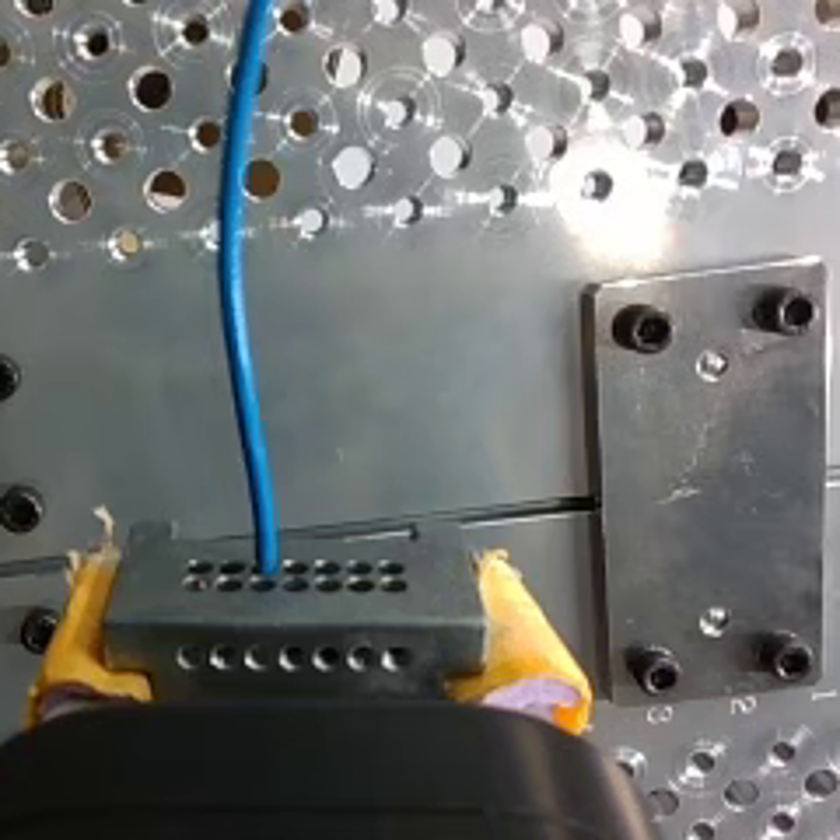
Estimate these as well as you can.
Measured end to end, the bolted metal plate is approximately 3.9 inches.
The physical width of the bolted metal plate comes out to 2.0 inches.
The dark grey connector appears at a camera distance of 4.3 inches.
